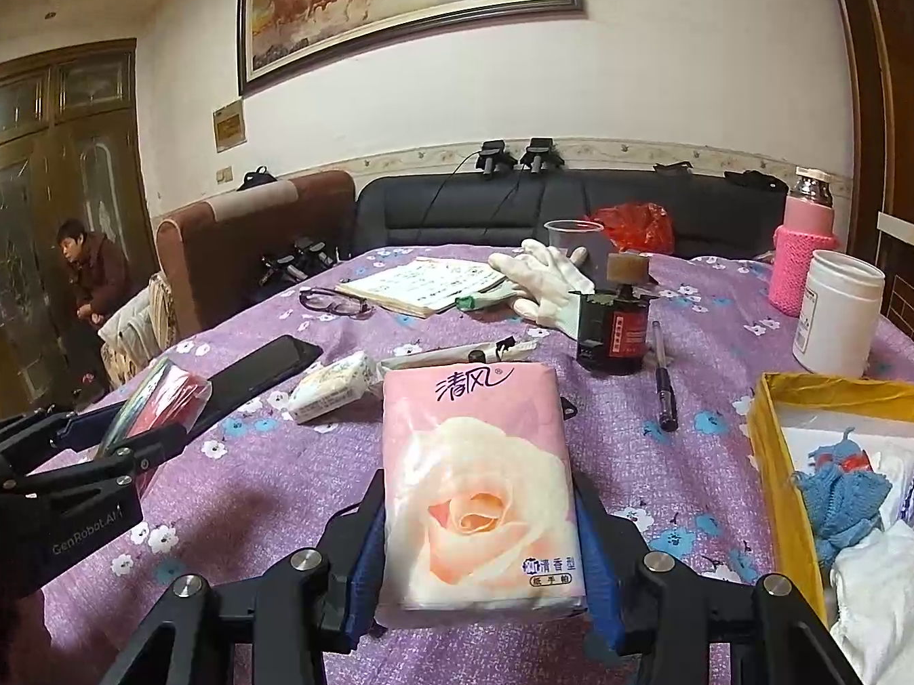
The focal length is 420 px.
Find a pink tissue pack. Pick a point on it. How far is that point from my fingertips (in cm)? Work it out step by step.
Where the fingertips would meet: pixel (481, 486), depth ~ 12.9 cm
Pink tissue pack: pixel (482, 531), depth ~ 9.6 cm
Forward = object depth - fingertip depth = 9.6 - 12.9 = -3.3 cm
Right of the fingertips ~ 0.0 cm
Down from the fingertips ~ 0.2 cm
Distance = sqrt(forward**2 + right**2 + down**2) = sqrt((-3.3)**2 + 0.0**2 + 0.2**2) = 3.3 cm
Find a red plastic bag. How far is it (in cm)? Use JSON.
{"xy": [632, 225], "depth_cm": 116.7}
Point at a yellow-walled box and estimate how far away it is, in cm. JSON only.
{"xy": [806, 393], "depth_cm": 23.1}
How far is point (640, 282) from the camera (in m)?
0.306
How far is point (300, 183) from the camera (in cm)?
155.1
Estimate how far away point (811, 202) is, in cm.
34.9
